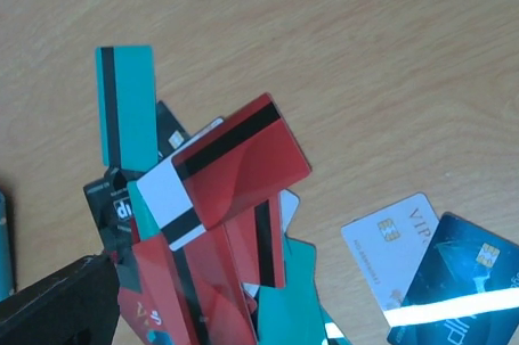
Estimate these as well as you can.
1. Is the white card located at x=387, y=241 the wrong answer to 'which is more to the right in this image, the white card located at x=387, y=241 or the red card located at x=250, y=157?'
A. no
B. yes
A
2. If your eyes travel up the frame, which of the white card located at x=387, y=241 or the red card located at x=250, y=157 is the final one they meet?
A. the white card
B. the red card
B
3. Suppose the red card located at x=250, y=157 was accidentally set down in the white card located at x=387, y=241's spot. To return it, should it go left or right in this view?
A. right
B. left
B
